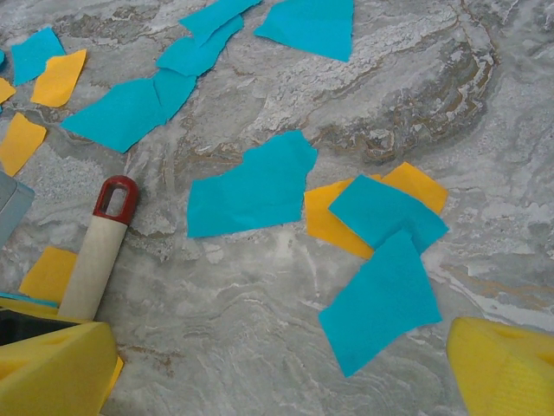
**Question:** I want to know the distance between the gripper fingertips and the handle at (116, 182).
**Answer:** roughly 18.9 cm

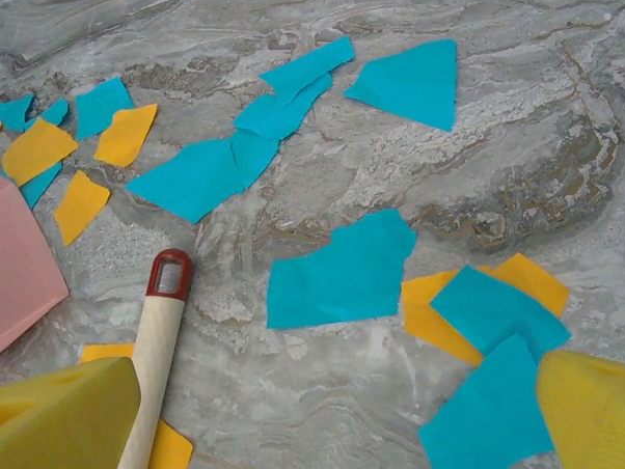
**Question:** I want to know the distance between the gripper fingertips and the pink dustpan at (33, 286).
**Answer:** roughly 30.1 cm

